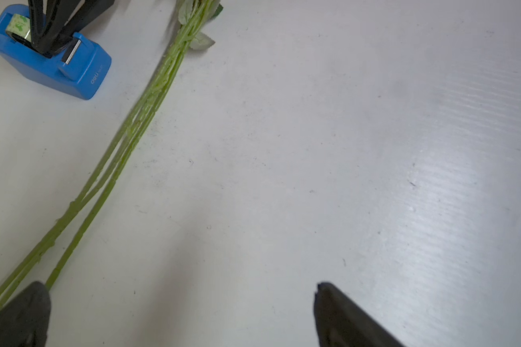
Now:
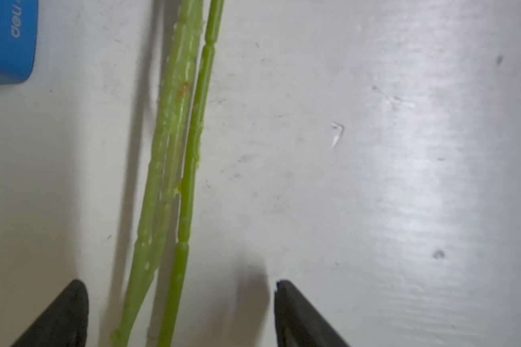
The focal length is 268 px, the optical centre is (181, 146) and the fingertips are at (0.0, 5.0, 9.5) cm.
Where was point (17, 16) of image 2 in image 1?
[95, 76]
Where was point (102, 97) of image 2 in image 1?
[112, 117]
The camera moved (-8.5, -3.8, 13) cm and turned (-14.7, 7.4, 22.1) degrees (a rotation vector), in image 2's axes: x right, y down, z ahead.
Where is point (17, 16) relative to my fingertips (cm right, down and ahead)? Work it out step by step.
Same point in image 1: (95, 76)
Lens distortion: small, but non-square pixels can throw off triangulation
Estimated depth: about 10.7 cm
Right of the camera: about -6.6 cm
Down from the camera: about -4.9 cm
Offset = (right, down, depth) - fingertips = (-6.6, -4.9, 10.7) - (0.0, 5.0, 9.5) = (-6.6, -9.9, 1.2) cm
Between the fingers? no
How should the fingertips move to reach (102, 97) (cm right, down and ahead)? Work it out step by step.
Same point in image 1: (112, 117)
Lens distortion: small
Without the rotation = (112, 117) rotated by (14.7, -7.4, -22.1) degrees = (49, 81)
Disparity in x = 49 - 102 = -53 px
Pixels from centre = 49 - 181 = -132 px
Depth = (focal length * move right - pixels from centre * move ahead) / disparity = (268 * (-8.5) - (-132) * 13) / (-53) = (-2278 - (-1716)) / (-53) = -562 / (-53) = 10.6 cm
Right of the camera: about -3.2 cm
Down from the camera: about -1.8 cm
Offset = (right, down, depth) - fingertips = (-3.2, -1.8, 10.6) - (0.0, 5.0, 9.5) = (-3.2, -6.8, 1.1) cm
Between the fingers? no
